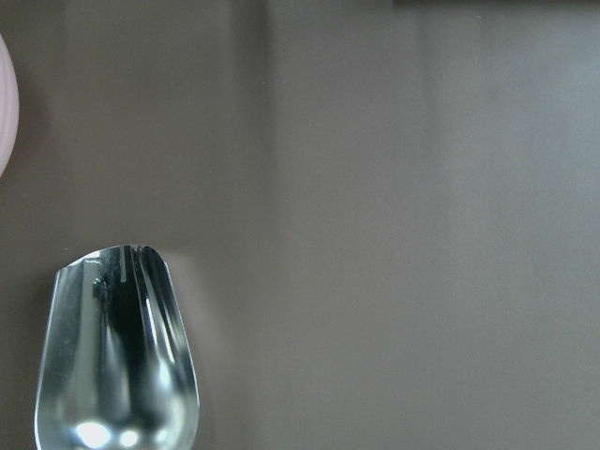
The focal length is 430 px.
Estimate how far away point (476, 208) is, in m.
0.288
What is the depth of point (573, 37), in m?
0.286
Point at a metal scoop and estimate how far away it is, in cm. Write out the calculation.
Location: (117, 389)
Opposite edges: (44, 347), (187, 347)
Span in the image = 187 − 44 = 143 px
Physical span ≈ 8.4 cm
Depth = focal length × physical span / span in the image = 430 × 8.4 / 143 = 25.3 cm
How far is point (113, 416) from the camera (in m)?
0.260
